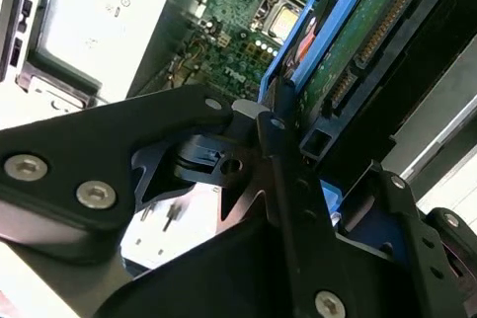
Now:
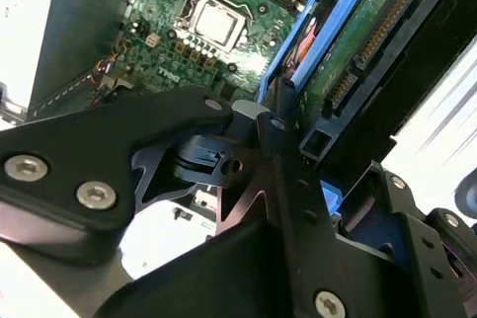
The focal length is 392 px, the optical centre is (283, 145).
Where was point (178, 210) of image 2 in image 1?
hidden
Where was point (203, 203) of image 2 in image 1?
hidden
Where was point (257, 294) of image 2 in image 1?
on the gripper
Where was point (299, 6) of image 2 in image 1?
hidden
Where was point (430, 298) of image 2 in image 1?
on the gripper
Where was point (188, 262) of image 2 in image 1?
on the gripper
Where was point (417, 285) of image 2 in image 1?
on the gripper
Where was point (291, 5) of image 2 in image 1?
hidden
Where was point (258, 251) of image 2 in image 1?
on the gripper
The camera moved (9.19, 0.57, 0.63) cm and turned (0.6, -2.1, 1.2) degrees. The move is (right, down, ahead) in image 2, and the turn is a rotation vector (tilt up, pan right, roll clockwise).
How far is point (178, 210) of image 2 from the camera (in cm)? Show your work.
Match in image 1: hidden, so can't triangulate
Depth by eye ≈ 35.3 cm
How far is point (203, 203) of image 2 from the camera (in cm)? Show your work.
Match in image 1: hidden, so can't triangulate
Depth by eye ≈ 39.5 cm
